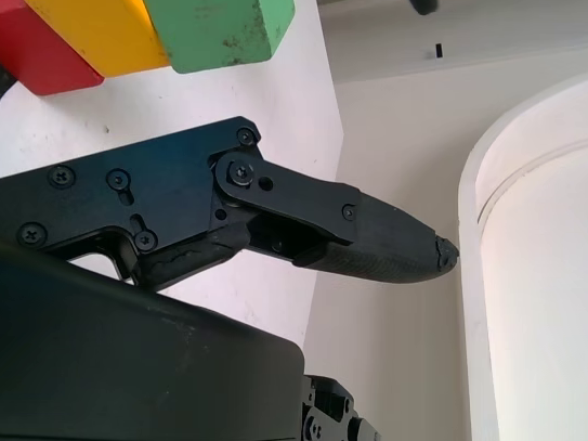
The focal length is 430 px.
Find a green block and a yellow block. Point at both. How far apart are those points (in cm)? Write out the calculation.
Green block: pixel (212, 21), depth ≈ 17.2 cm
Yellow block: pixel (100, 15), depth ≈ 17.1 cm
Offset in the image plane ≈ 4.5 cm
Depth offset = 17.2 - 17.1 = 0.1 cm
Distance = √(offset in the image plane² + depth offset²) = √(4.5² + 0.1²) = 4.5 cm
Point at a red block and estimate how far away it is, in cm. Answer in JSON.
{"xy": [0, 23], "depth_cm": 18.5}
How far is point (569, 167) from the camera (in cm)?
114.8
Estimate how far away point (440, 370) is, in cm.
97.9
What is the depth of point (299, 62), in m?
0.699
